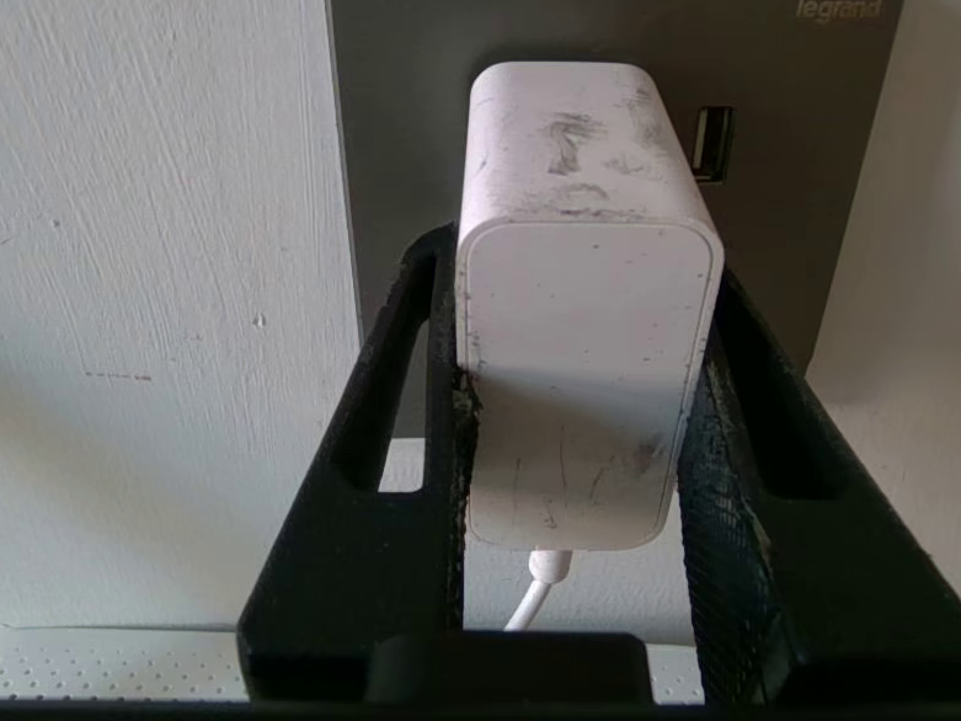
(1) Using the usual image convention with the origin at the top-left corner, which has a greater row index: the white adapter at 592,255 or the dark grey wall socket at 756,39?
Solution: The white adapter.
(2) Cropping steadily from the left border, which object starts losing pixels first: the white adapter at 592,255 or the dark grey wall socket at 756,39?
Solution: The white adapter.
(3) Turn the picture a quarter turn clockwise: would the white adapter at 592,255 be below or above the dark grey wall socket at 756,39?
Solution: Above.
